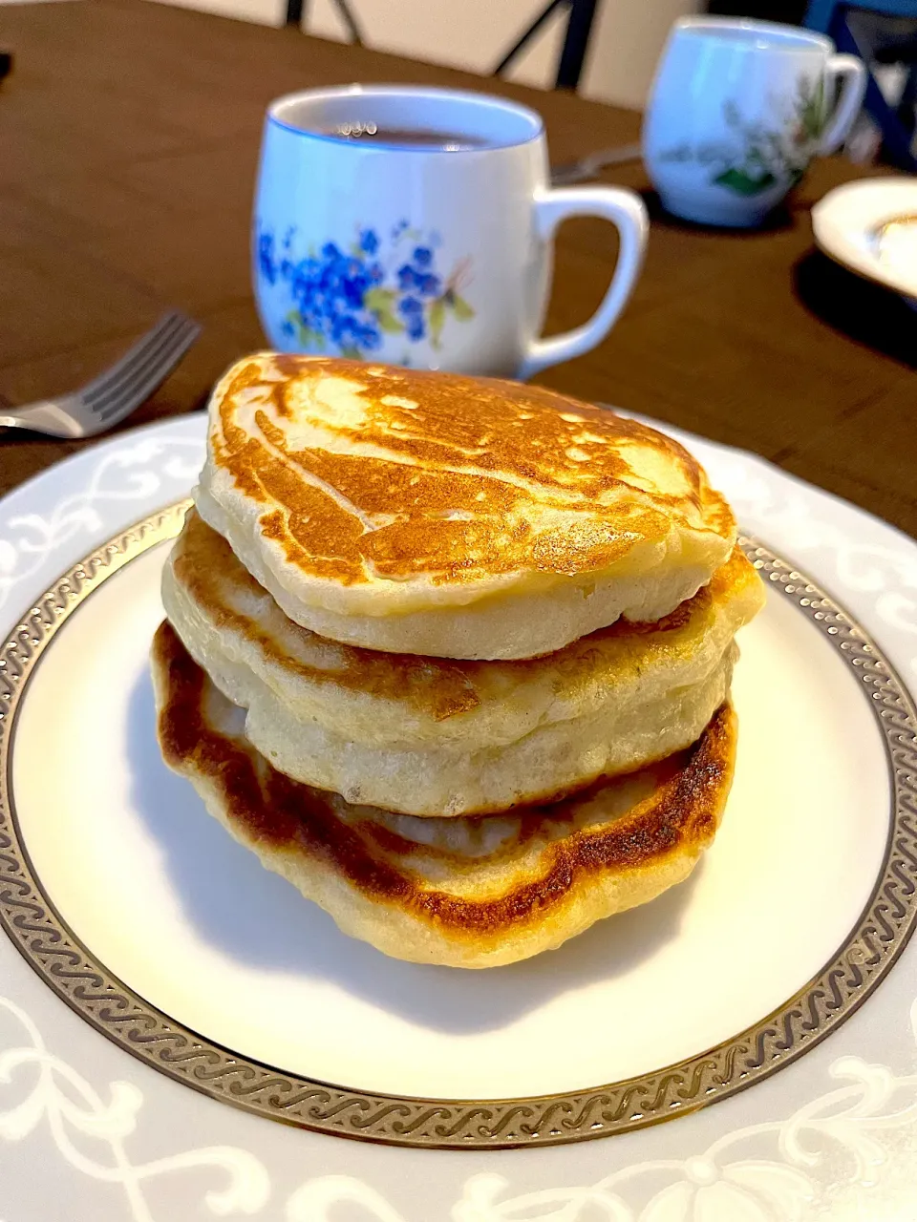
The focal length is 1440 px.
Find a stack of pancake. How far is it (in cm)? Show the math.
Location: (451, 653)
Edge pixels: (217, 389), (667, 882)
Size in the image = √((667 - 217)² + (882 - 389)²) = 667 px
Real size ≈ 13.0 cm
Depth = focal length · real size / size in the image = 1440 · 13.0 / 667 = 28.1 cm
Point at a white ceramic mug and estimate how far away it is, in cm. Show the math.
Location: (422, 232)
Edge pixels: (257, 196), (634, 280)
Size in the image = √((634 - 257)² + (280 - 196)²) = 386 px
Real size ≈ 10.5 cm
Depth = focal length · real size / size in the image = 1440 · 10.5 / 386 = 39.2 cm
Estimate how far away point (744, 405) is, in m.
0.45
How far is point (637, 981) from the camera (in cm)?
27.7
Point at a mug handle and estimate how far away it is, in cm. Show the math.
Location: (625, 267)
Edge pixels: (566, 358), (610, 187)
Size in the image = √((610 - 566)² + (358 - 187)²) = 177 px
Real size ≈ 4.9 cm
Depth = focal length · real size / size in the image = 1440 · 4.9 / 177 = 39.9 cm
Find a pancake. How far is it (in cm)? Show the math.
Location: (457, 702)
Edge pixels: (212, 677), (715, 706)
Size in the image = √((715 - 212)² + (706 - 677)²) = 504 px
Real size ≈ 9.7 cm
Depth = focal length · real size / size in the image = 1440 · 9.7 / 504 = 27.7 cm
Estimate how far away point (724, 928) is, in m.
0.29
